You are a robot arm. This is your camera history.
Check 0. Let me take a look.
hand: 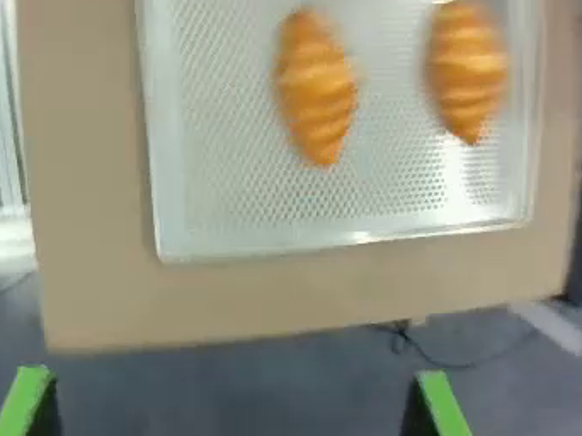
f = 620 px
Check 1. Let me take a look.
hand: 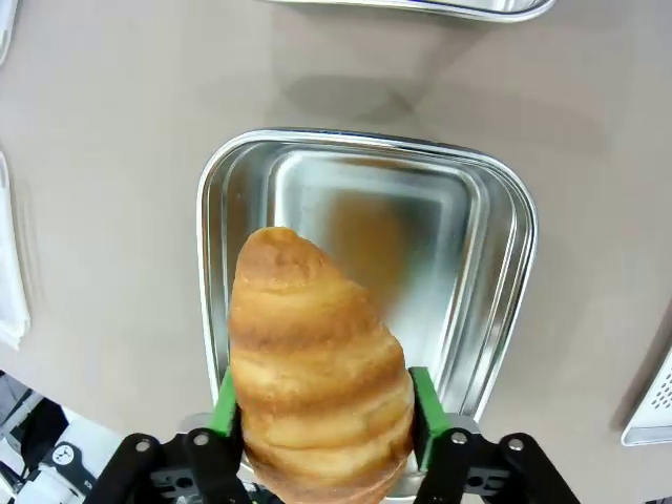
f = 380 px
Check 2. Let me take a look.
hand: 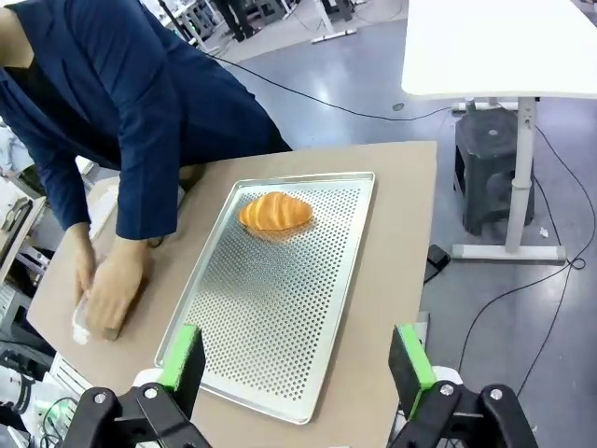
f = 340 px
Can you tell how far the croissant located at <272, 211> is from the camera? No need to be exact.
56 centimeters.
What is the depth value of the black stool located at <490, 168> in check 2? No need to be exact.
106 centimeters.
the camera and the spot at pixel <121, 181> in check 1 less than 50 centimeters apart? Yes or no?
Yes.
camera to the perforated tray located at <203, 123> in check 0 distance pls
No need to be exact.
54 centimeters.
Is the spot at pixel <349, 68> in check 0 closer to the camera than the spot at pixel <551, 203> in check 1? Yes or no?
No.
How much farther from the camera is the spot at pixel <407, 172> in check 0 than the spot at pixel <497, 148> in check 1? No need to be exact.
45 centimeters.
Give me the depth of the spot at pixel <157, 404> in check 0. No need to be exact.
162 centimeters.
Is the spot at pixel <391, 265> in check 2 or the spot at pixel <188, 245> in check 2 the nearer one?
The spot at pixel <391, 265> in check 2.
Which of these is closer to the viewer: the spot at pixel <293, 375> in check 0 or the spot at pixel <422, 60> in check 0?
The spot at pixel <422, 60> in check 0.
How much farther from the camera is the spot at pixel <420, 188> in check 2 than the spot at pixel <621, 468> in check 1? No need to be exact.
28 centimeters.
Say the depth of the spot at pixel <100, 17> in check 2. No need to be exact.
42 centimeters.
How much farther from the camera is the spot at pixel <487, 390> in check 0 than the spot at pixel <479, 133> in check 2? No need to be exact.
82 centimeters.
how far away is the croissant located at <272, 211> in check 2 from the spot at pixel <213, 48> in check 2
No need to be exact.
475 centimeters.
